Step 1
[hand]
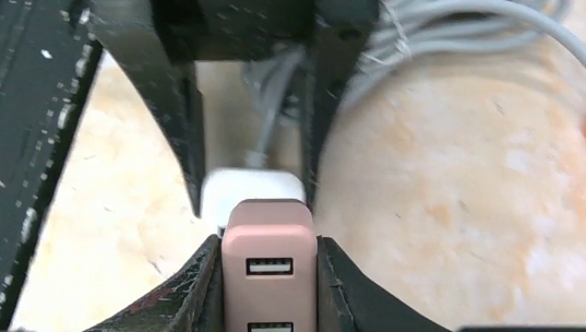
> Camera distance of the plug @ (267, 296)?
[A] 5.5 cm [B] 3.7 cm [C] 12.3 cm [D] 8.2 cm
C
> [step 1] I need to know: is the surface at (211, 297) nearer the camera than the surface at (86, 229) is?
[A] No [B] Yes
B
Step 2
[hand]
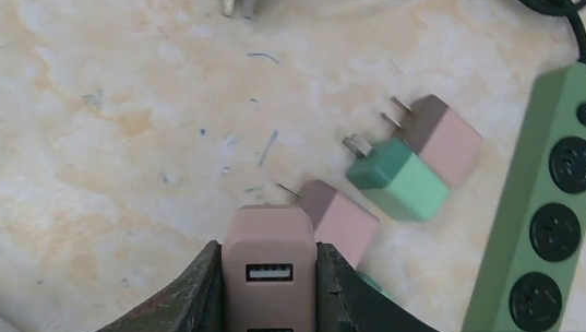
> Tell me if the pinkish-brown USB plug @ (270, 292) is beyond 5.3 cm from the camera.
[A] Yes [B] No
A
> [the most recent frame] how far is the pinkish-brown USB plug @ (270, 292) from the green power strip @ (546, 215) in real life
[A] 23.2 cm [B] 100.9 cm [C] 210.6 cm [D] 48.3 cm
A
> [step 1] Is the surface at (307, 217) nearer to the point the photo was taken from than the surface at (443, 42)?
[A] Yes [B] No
A
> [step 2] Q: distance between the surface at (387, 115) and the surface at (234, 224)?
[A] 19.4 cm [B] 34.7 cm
A
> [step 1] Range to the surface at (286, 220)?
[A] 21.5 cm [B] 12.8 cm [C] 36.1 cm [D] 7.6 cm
B
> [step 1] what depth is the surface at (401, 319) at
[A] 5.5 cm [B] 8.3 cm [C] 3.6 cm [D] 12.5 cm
B
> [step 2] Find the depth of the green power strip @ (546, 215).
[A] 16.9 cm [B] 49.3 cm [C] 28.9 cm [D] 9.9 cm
C
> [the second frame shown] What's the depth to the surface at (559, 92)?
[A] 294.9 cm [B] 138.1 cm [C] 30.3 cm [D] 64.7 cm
C
